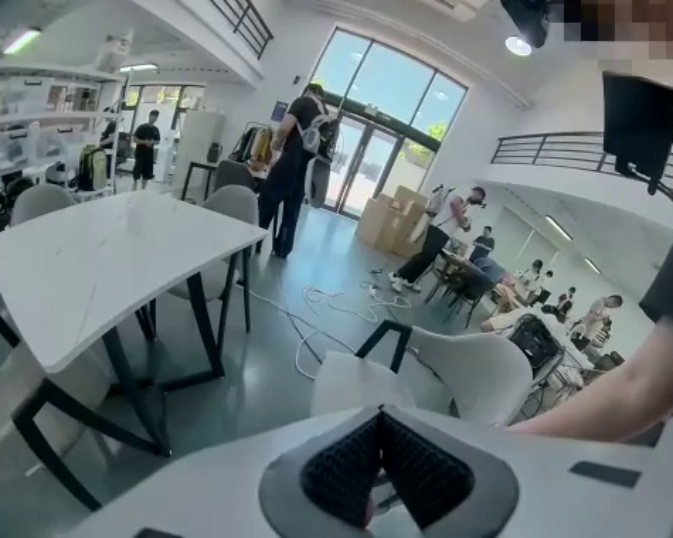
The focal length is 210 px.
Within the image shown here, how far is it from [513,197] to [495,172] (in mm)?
864

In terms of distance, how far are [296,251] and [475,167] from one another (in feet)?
14.795

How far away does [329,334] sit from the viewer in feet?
4.796

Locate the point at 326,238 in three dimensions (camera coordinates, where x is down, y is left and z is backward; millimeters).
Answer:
(-460, 152, -3271)

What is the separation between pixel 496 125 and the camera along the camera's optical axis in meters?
3.704

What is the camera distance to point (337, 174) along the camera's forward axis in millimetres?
4788

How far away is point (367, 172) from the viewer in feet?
15.504

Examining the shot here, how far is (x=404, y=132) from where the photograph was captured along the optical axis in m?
4.263

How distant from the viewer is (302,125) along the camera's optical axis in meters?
1.634

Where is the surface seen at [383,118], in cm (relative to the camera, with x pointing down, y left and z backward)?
(-331.5, -89.2, -419.1)

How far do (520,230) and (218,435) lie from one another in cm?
610.5

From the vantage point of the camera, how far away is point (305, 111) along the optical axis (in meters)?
1.568

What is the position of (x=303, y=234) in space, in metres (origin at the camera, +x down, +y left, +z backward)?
(-0.499, 0.469, -3.122)

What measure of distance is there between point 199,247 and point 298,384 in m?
0.855

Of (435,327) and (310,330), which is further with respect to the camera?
(435,327)

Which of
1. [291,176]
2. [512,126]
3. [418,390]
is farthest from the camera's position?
[512,126]

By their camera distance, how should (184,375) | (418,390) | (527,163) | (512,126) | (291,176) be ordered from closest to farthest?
1. (184,375)
2. (418,390)
3. (291,176)
4. (527,163)
5. (512,126)

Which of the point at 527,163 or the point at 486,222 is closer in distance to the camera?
the point at 527,163

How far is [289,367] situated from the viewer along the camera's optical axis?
1.124 m

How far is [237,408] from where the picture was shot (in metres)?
0.828

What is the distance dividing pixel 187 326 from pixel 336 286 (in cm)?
130.3

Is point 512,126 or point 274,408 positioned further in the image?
point 512,126

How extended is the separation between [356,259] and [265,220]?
1.292 metres
